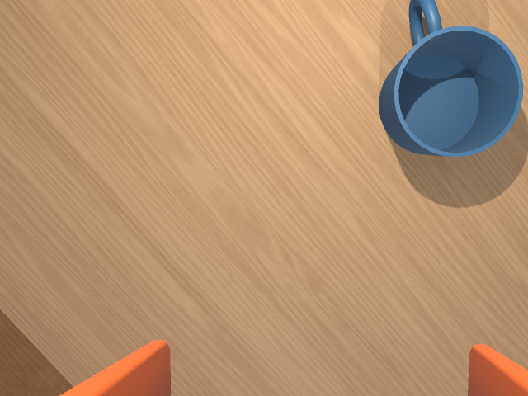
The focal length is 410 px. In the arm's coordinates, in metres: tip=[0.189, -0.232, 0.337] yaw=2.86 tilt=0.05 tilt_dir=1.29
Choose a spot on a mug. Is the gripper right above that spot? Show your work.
Mug: pixel (450, 88)
Going straight down, the gripper lands at: (319, 212)
Error right in the image: about 0.111 m
Error up in the image: about 0.108 m
Image right, in the arm's axes = (cos(yaw), sin(yaw)) = (cos(2.86), sin(2.86)) = (-0.961, 0.278)
Image up, in the arm's axes = (-sin(yaw), cos(yaw)) = (-0.278, -0.961)
Move = error right * image right + error up * image up = 0.111 * (-0.961, 0.278) + 0.108 * (-0.278, -0.961) = (-0.137, -0.073) m
New position = tip + move = (0.189, -0.232) + (-0.137, -0.073) = (0.052, -0.305) m
Distance to move = sqrt((-0.137)^2 + (-0.073)^2) = 0.155 m
Lined up (within 0.02 m)? 0.155 >= 0.02, so no
